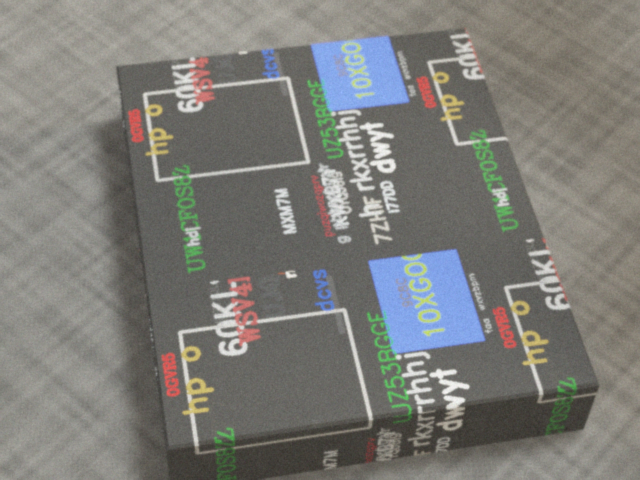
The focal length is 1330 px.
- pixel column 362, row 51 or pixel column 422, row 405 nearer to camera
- pixel column 422, row 405
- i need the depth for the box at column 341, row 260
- 37.3 cm
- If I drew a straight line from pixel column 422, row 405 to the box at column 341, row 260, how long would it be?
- 5.1 cm
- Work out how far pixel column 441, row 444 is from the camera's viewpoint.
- 35.9 cm
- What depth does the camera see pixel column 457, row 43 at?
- 42.9 cm
